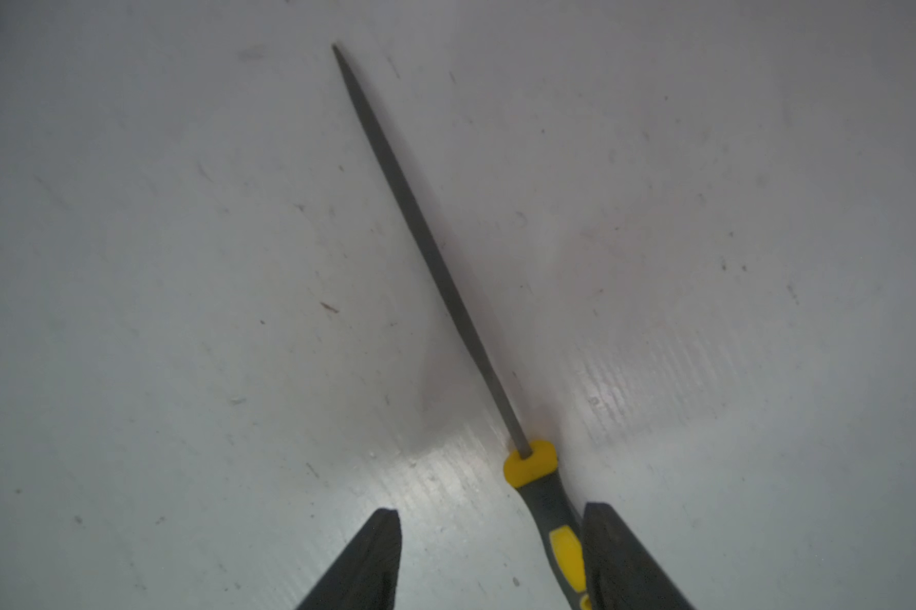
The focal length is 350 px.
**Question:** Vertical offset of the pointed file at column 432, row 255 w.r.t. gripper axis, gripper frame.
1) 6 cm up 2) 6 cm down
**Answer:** 1)

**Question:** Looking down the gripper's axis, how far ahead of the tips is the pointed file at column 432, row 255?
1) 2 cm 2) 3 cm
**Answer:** 2)

